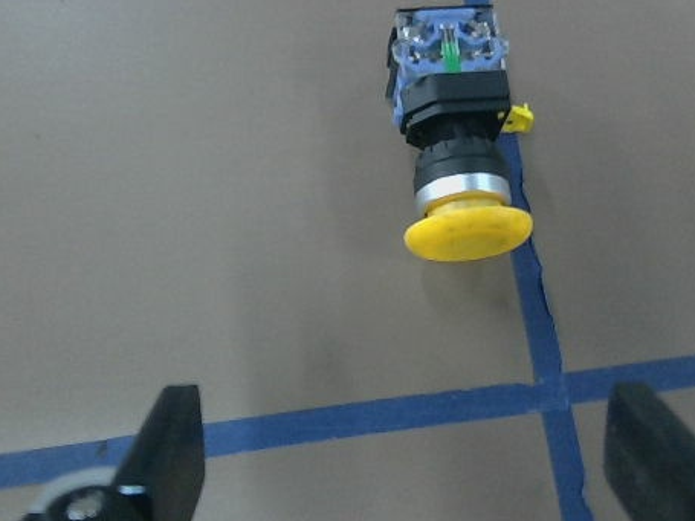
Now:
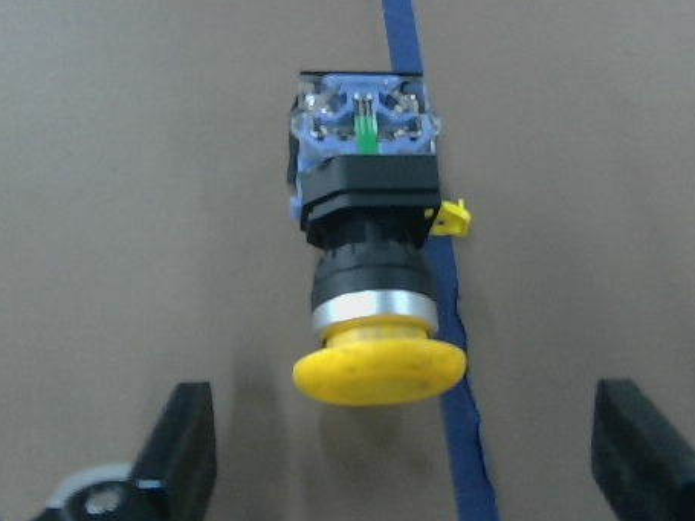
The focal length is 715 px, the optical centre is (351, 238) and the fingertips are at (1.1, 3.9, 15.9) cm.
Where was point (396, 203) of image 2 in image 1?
[476, 109]
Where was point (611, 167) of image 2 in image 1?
[648, 70]
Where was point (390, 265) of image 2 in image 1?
[473, 154]
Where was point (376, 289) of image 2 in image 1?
[464, 173]
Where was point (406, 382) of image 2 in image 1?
[490, 239]
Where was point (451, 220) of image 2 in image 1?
[518, 120]
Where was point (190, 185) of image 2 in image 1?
[312, 103]
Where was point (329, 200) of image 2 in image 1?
[425, 109]
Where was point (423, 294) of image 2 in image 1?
[499, 174]
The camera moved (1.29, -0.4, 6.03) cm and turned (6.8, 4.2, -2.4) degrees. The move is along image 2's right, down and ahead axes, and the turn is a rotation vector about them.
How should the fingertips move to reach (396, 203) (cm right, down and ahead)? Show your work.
Same point in image 1: (476, 109)
Lens distortion: small
Without the rotation = (476, 109) rotated by (-6.8, -4.2, 2.4) degrees = (425, 200)
Parallax in x = 425 - 396 = 29 px
Pixels from centre = 425 - 351 = 74 px
Depth = (focal length * move right - pixels from centre * move ahead) / parallax = (715 * 1.29 - 74 * 6.03) / 29 = (922.35 - 446.22) / 29 = 476.13 / 29 = 16.4 cm
Right of the camera = (x - centre x) * depth / focal length = (396 - 351) * 16.4 / 715 = 1.0 cm
Down from the camera = (y - centre y) * depth / focal length = (203 - 238) * 16.4 / 715 = -0.8 cm
Offset = (right, down, depth) - fingertips = (1.0, -0.8, 16.4) - (1.1, 3.9, 15.9) = (-0.1, -4.7, 0.5) cm
Between the fingers? no
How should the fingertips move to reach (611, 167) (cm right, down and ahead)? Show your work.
Same point in image 1: (648, 70)
Lens distortion: small
Without the rotation = (648, 70) rotated by (-6.8, -4.2, 2.4) degrees = (588, 172)
Parallax in x = 588 - 611 = -23 px
Pixels from centre = 588 - 351 = 237 px
Depth = (focal length * move right - pixels from centre * move ahead) / parallax = (715 * 1.29 - 237 * 6.03) / (-23) = (922.35 - 1429.11) / (-23) = -506.76 / (-23) = 22.0 cm
Right of the camera = (x - centre x) * depth / focal length = (611 - 351) * 22.0 / 715 = 8.0 cm
Down from the camera = (y - centre y) * depth / focal length = (167 - 238) * 22.0 / 715 = -2.2 cm
Offset = (right, down, depth) - fingertips = (8.0, -2.2, 22.0) - (1.1, 3.9, 15.9) = (6.9, -6.1, 6.1) cm
Between the fingers? no
